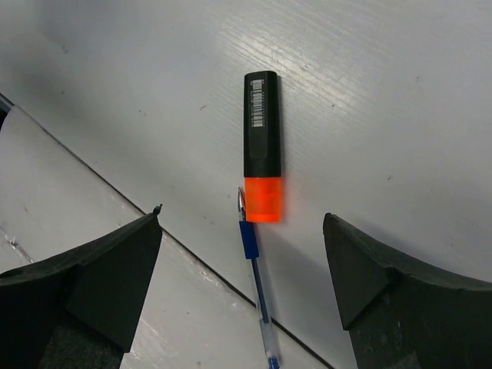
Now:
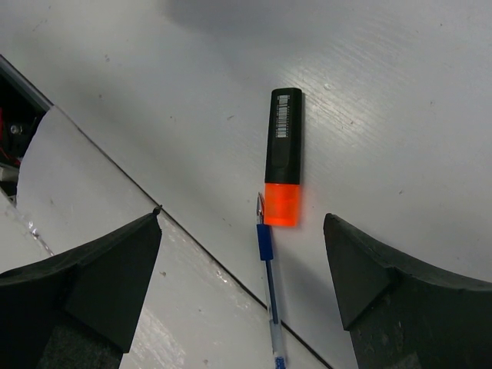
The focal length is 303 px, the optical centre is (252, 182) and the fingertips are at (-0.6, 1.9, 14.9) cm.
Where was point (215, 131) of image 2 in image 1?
[188, 123]
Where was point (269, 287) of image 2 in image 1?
[256, 286]
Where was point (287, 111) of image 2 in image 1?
[262, 98]
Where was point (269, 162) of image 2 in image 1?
[247, 154]
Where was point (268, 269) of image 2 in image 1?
[254, 267]
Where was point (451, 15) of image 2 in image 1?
out of view
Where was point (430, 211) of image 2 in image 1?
[421, 196]
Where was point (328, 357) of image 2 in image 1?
[324, 354]
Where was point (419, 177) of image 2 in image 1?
[408, 161]
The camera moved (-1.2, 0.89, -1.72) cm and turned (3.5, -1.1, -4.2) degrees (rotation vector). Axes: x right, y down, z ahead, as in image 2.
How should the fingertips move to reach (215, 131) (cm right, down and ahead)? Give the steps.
Same point in image 1: (188, 123)
Lens distortion: small
With the camera's turn undone = (188, 123) rotated by (-3.5, 1.1, 4.2) degrees = (198, 138)
Parallax in x = 198 − 215 = -17 px
Pixels from centre = 198 − 252 = -54 px
Depth = (focal length × move right − pixels from centre × move ahead) / parallax = (303 × (-1.2) − (-54) × (-1.72)) / (-17) = (-363.6 − 92.88) / (-17) = -456.48 / (-17) = 26.9 cm
Right of the camera = (x − centre x) × depth / focal length = (215 − 252) × 26.9 / 303 = -3.3 cm
Down from the camera = (y − centre y) × depth / focal length = (131 − 182) × 26.9 / 303 = -4.5 cm
From the fingertips = (right, down, depth) − fingertips = (-3.3, -4.5, 26.9) − (-0.6, 1.9, 14.9) = (-2.7, -6.4, 12.0) cm
Would closing now pinch that exact spot? no
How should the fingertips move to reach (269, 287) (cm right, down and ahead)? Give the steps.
Same point in image 1: (256, 286)
Lens distortion: small
With the camera's turn undone = (256, 286) rotated by (-3.5, 1.1, 4.2) degrees = (253, 307)
Parallax in y = 307 − 287 = 20 px
Pixels from centre = 307 − 182 = 125 px
Depth = (focal length × move down − pixels from centre × move ahead) / parallax = (303 × 0.89 − 125 × (-1.72)) / 20 = (269.67 − (-215)) / 20 = 484.67 / 20 = 24.2 cm
Right of the camera = (x − centre x) × depth / focal length = (269 − 252) × 24.2 / 303 = 1.4 cm
Down from the camera = (y − centre y) × depth / focal length = (287 − 182) × 24.2 / 303 = 8.4 cm
From the fingertips = (right, down, depth) − fingertips = (1.4, 8.4, 24.2) − (-0.6, 1.9, 14.9) = (2.0, 6.5, 9.3) cm
Would closing now pinch that exact spot? no
